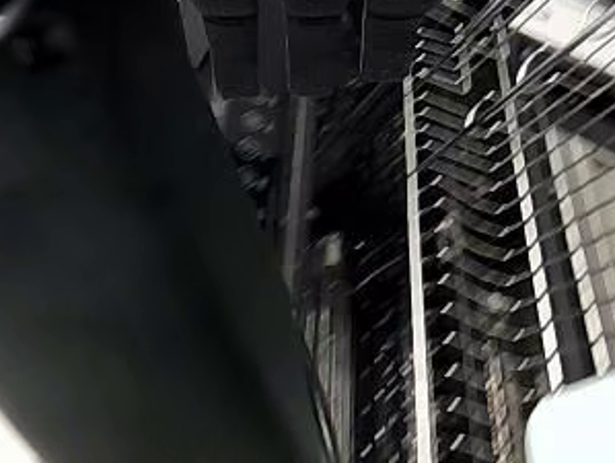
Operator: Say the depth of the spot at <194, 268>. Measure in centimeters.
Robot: The spot at <194, 268> sits about 6.6 centimeters away.
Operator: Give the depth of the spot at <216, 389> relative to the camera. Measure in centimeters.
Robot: About 7.5 centimeters from the camera.
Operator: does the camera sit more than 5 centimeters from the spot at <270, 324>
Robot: Yes.
